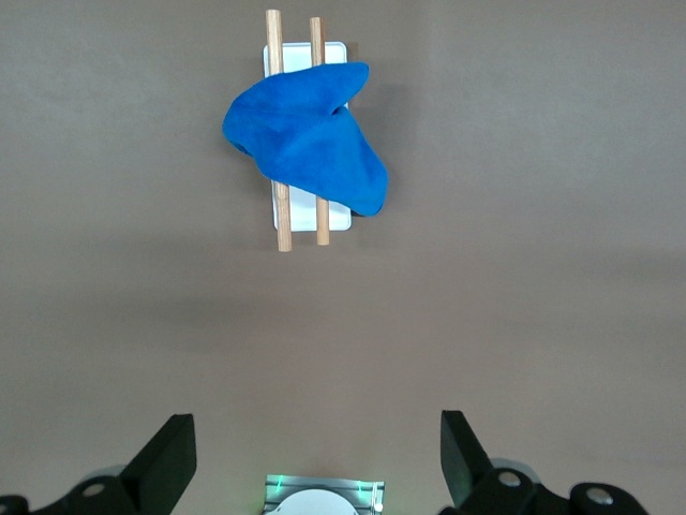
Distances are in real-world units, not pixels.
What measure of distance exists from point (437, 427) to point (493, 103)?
48.4 centimetres

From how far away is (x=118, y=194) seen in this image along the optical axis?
571 mm

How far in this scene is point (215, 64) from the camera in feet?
1.744

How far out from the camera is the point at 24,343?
0.624 m

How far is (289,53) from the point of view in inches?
20.57

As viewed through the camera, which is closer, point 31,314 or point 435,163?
point 435,163

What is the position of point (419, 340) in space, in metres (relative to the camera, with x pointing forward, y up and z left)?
(0.618, -0.117, -0.109)

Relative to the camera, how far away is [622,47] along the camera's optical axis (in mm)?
522

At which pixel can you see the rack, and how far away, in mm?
(334, 52), 519 mm

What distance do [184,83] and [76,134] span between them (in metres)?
0.165

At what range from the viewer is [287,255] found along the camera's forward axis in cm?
59.0

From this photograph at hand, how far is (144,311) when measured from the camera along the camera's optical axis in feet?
2.004

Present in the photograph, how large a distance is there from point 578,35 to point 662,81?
0.127 m

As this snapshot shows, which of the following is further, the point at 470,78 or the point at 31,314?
the point at 31,314

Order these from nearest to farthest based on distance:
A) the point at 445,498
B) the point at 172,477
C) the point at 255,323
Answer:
the point at 172,477 → the point at 255,323 → the point at 445,498

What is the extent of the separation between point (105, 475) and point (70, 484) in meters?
0.763

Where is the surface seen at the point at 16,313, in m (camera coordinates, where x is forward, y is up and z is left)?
(0.612, -0.077, 0.490)

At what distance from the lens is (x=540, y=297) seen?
0.601 metres
